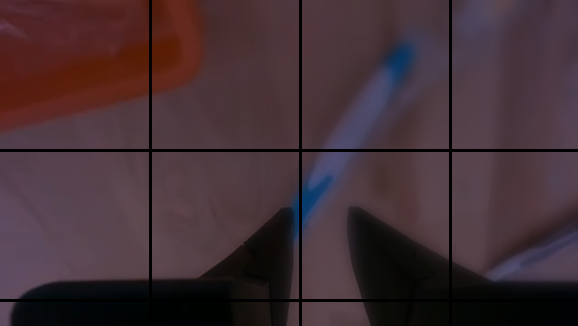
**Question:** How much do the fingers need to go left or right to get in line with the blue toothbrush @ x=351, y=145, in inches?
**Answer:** right by 0.6 in

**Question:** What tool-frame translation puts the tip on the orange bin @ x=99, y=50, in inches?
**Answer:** left by 3.4 in; up by 2.3 in; forward by 1.0 in

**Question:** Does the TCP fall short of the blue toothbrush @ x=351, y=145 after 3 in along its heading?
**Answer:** no

